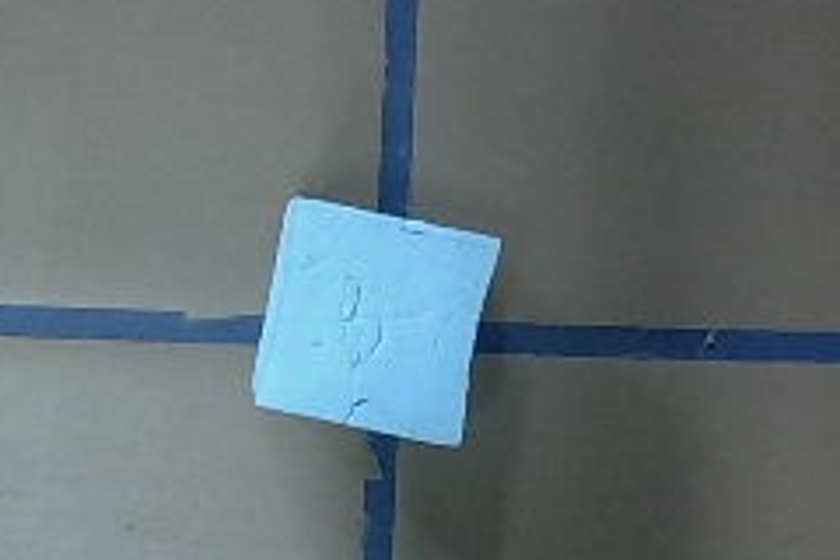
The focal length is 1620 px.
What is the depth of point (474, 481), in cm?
51.5
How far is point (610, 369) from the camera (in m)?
0.512
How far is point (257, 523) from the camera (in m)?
0.517
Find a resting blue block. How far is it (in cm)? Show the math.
Position in the image: (376, 295)
Opposite edges: (353, 423), (395, 218)
Span in pixels = √((395 - 353)² + (423 - 218)²) = 209 px
True span ≈ 6.0 cm
Depth = focal length × true span / span in pixels = 1620 × 6.0 / 209 = 46.5 cm
